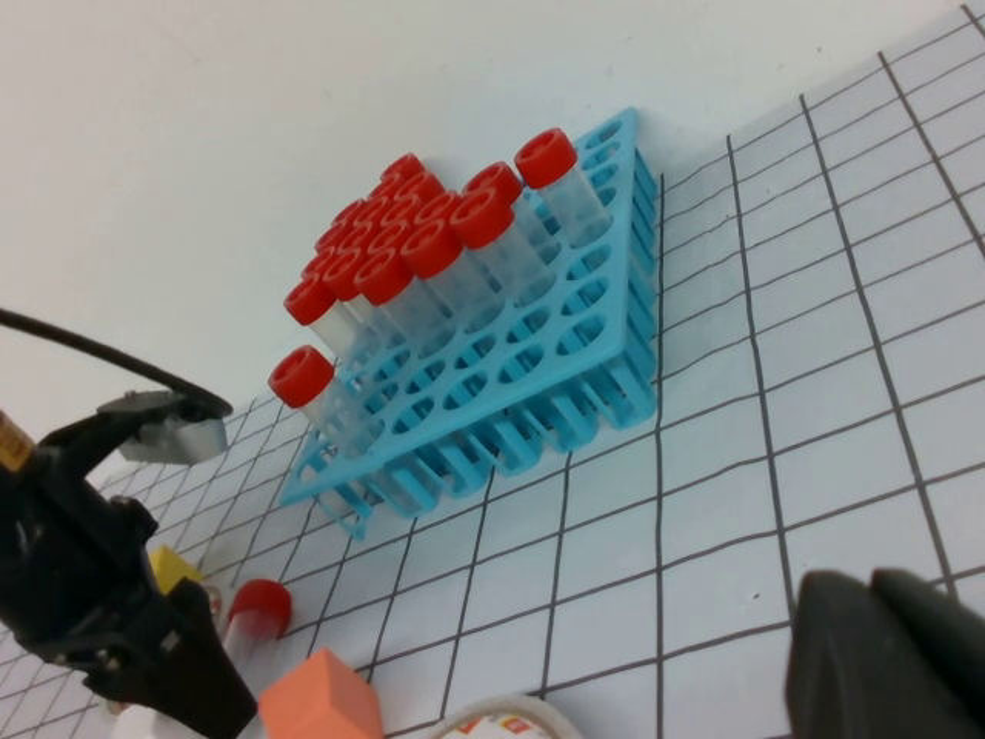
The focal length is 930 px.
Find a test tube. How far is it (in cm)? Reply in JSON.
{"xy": [548, 168], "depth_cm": 44.3}
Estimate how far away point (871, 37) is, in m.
0.510
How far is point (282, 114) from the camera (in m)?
0.603
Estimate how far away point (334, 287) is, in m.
0.483
